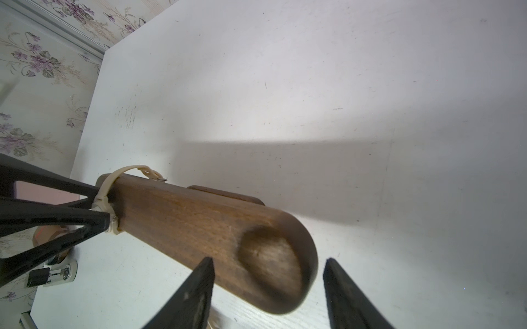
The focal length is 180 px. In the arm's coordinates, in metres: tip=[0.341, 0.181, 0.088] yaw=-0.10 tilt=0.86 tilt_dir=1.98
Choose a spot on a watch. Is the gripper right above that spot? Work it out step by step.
Watch: pixel (104, 188)
Going straight down, the gripper lands at: (266, 268)
Error right in the image ≈ -0.171 m
Error up in the image ≈ 0.046 m
Image right, in the arm's axes = (cos(yaw), sin(yaw)) = (cos(-0.10), sin(-0.10)) = (0.995, -0.100)
Image up, in the arm's axes = (-sin(yaw), cos(yaw)) = (0.100, 0.995)
Move = error right × image right + error up × image up = -0.171 × (0.995, -0.100) + 0.046 × (0.100, 0.995) = (-0.166, 0.063) m
New position = tip + move = (0.341, 0.181) + (-0.166, 0.063) = (0.175, 0.244) m
Distance to move = √((-0.166)² + 0.063²) = 0.178 m
Lined up (within 0.02 m)? 0.178 ≥ 0.02, so no
